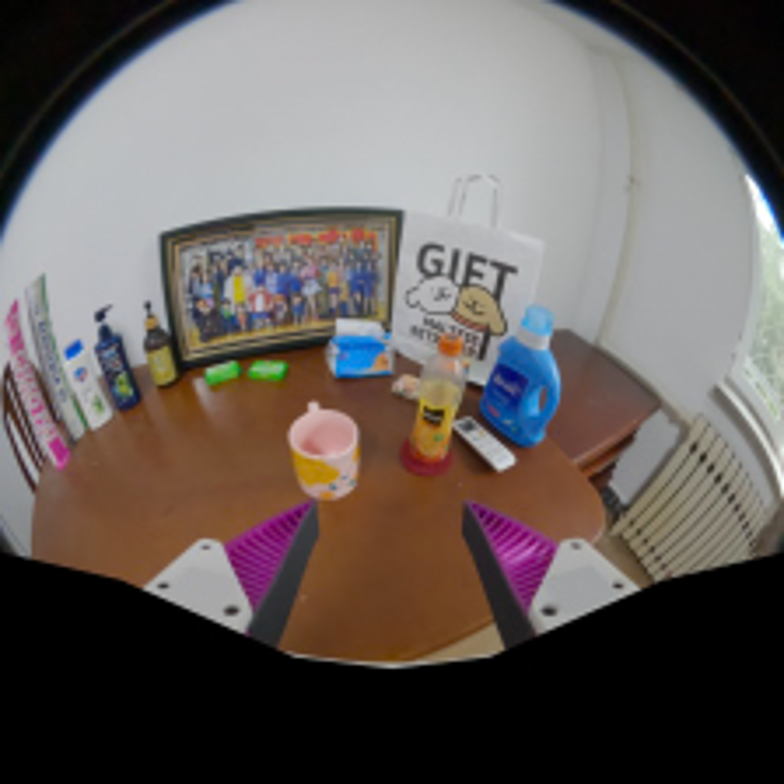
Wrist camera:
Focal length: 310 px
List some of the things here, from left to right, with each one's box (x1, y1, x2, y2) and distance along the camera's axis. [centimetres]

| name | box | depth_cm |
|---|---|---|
| brown glass bottle | [144, 301, 178, 385] | 52.4 |
| framed group photo | [161, 206, 402, 368] | 65.5 |
| green small packet | [203, 360, 242, 385] | 61.8 |
| green small packet | [248, 360, 287, 382] | 63.6 |
| pink mug | [287, 402, 360, 500] | 46.2 |
| blue tissue pack | [326, 336, 396, 378] | 65.5 |
| white gift bag | [392, 175, 542, 385] | 58.7 |
| orange juice bottle | [402, 332, 466, 476] | 38.5 |
| white remote control | [455, 416, 518, 472] | 53.6 |
| blue detergent bottle | [480, 304, 560, 448] | 51.2 |

